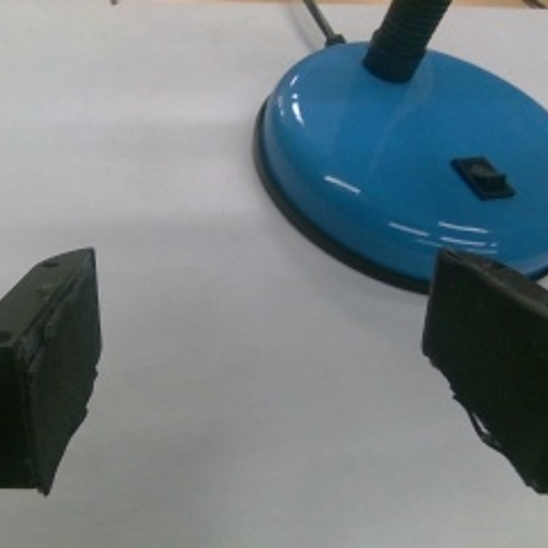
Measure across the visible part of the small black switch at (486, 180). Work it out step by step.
Physical size ~ 2.0 cm
Edge pixels: (466, 158), (501, 197)
Apparent size = sqrt((501 - 466)**2 + (197 - 158)**2) = 52 px
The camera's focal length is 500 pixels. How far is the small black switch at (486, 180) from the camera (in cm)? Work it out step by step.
Depth = focal length * physical size / apparent size = 500 * 2.0 / 52 = 19.2 cm
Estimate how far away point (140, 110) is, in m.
0.23
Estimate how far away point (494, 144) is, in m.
0.20
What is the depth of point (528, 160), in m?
0.20
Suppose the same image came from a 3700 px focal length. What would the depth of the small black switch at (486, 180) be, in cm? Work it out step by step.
Depth = focal length * physical size / apparent size = 3700 * 2.0 / 52 = 142.3 cm
